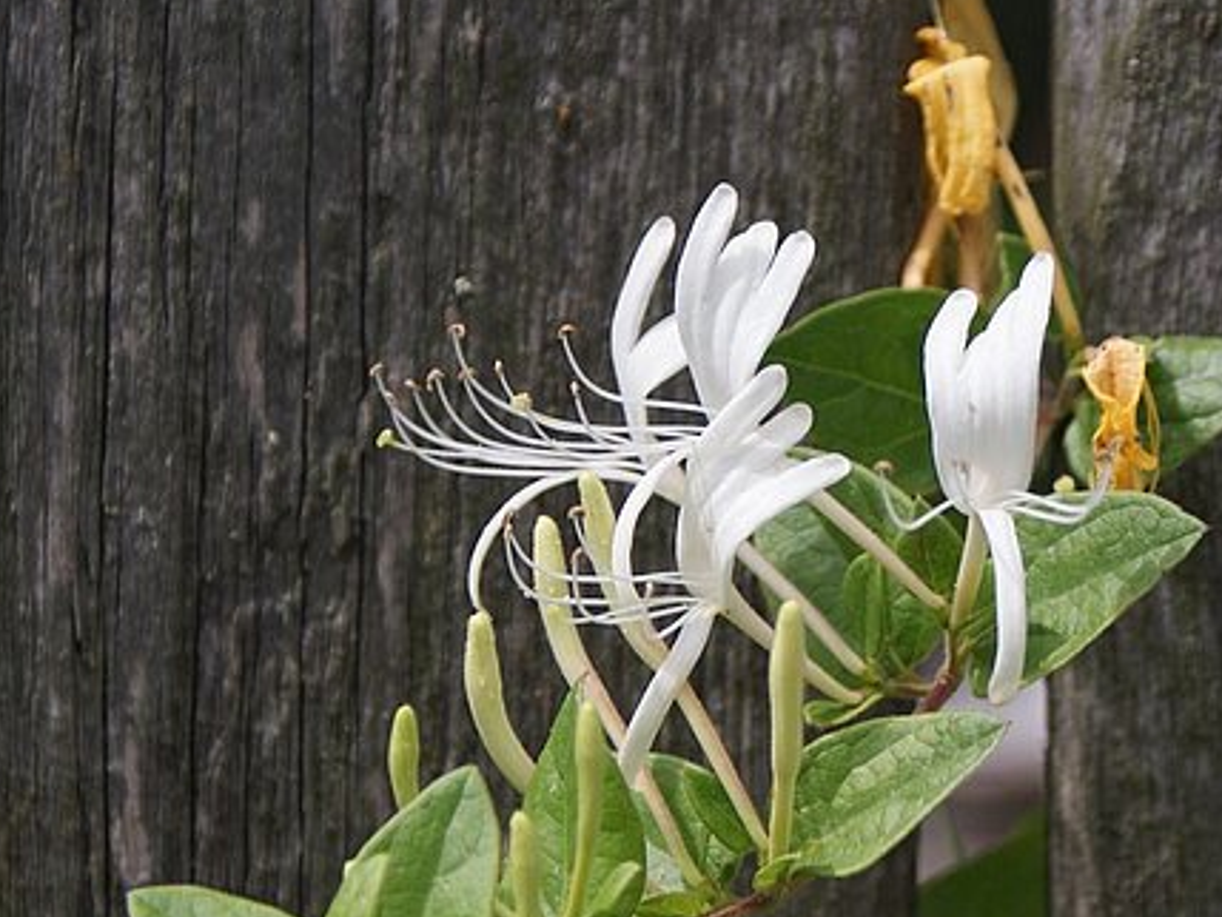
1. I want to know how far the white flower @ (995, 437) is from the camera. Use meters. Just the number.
0.253
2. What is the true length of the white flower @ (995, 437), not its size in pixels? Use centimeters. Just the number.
3.7
